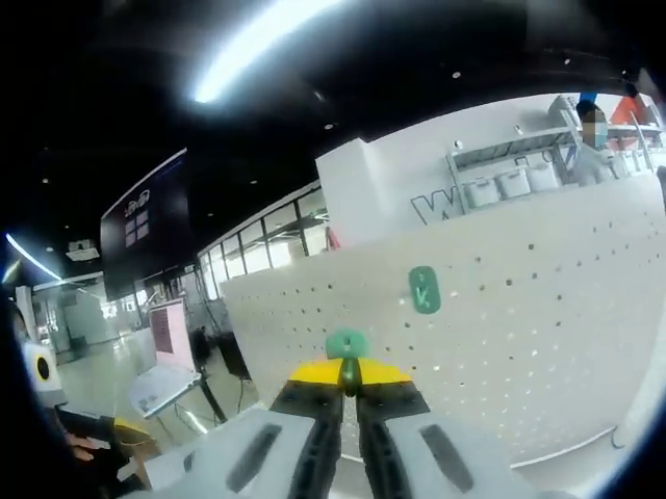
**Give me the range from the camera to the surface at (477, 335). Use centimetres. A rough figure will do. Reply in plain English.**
Measured from the camera, the surface at (477, 335) is 17 centimeters away.

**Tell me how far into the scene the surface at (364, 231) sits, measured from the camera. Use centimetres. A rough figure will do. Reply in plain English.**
Measured from the camera, the surface at (364, 231) is 268 centimeters away.

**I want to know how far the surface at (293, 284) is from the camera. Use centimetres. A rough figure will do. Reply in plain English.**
The estimated depth of the surface at (293, 284) from the camera is 27 centimeters.

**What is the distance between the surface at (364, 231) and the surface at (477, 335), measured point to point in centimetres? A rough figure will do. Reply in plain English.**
As the crow flies, the surface at (364, 231) to the surface at (477, 335) is 254 centimeters.

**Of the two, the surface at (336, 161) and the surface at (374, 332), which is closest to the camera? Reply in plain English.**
Out of the surface at (336, 161) and the surface at (374, 332), closest to the camera is the surface at (374, 332).

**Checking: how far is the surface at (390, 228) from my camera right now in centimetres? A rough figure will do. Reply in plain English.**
The distance between the lens and the surface at (390, 228) is 265 centimeters.

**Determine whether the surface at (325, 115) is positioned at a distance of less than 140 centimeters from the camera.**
No.

